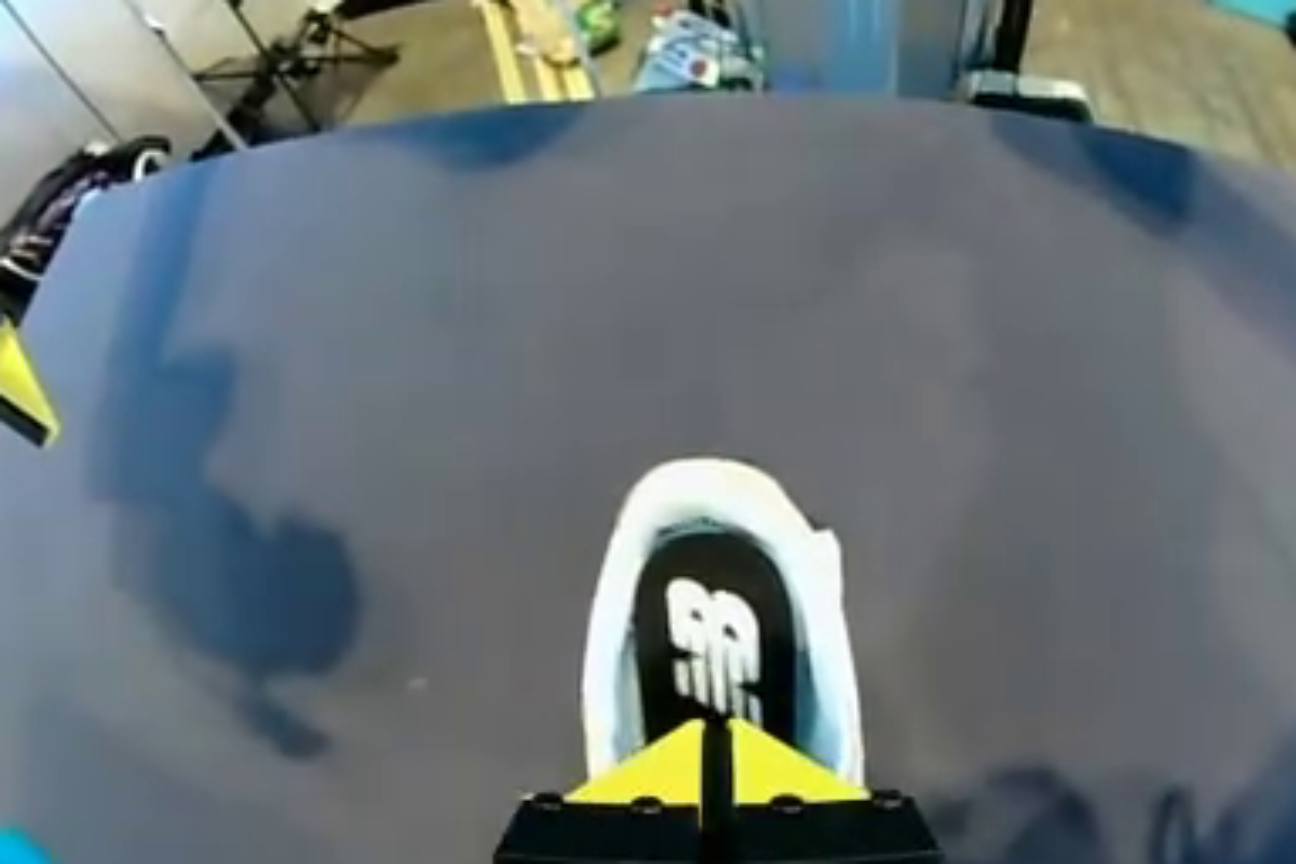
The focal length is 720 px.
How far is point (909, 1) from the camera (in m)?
0.62
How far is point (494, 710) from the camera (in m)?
0.31
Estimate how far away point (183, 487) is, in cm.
38.5
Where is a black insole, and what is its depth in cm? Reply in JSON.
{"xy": [713, 605], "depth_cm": 24.0}
